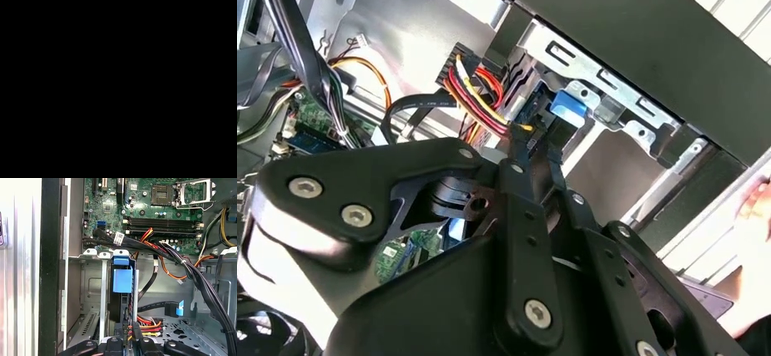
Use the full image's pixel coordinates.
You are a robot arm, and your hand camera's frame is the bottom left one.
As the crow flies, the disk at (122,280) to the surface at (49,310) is 8.2 cm.
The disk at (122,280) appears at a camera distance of 16.4 cm.
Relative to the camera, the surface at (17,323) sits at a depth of 32.7 cm.
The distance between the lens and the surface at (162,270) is 32.1 cm.
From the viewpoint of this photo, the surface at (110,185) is 29.5 cm away.
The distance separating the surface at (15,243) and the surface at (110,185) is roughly 23.9 cm.
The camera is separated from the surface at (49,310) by 14.8 cm.
